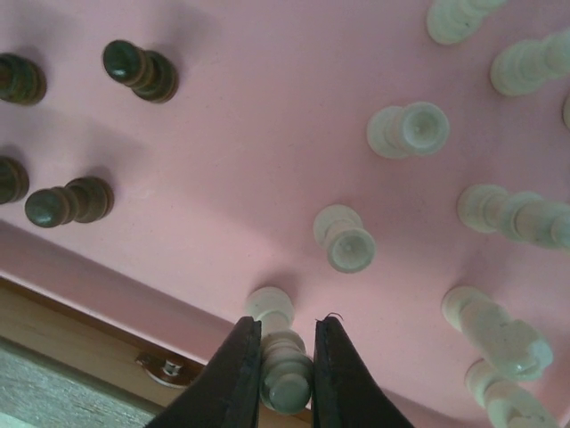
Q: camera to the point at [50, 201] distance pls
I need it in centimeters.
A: 9.8
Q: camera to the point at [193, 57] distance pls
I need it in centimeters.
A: 11.3
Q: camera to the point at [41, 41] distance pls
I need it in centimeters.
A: 11.2
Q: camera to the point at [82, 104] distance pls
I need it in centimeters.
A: 11.6
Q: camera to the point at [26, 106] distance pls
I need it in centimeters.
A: 11.6
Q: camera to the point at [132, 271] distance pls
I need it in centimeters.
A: 12.7
